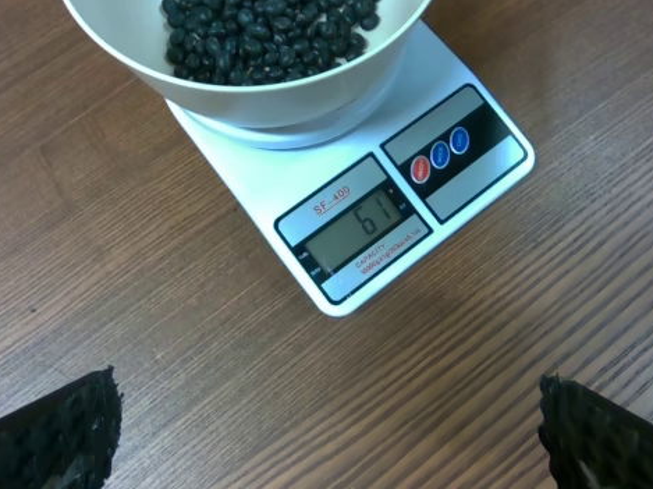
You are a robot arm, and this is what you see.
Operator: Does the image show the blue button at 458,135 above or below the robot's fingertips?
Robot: In the image, the blue button at 458,135 is above the robot's fingertips.
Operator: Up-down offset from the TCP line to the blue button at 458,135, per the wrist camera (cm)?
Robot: 1.3 cm up in the wrist view.
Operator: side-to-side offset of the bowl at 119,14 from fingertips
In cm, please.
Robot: Just about 10.6 cm left.
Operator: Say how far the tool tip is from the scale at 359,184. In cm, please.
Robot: Something like 16.3 cm.
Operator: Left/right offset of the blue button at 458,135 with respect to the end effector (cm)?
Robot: 6.6 cm right, approximately.
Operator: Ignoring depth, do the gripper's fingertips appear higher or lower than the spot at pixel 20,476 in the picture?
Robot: The gripper's fingertips are higher in the picture.
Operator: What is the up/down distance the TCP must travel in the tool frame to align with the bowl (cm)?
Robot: Jog 7.4 cm up.
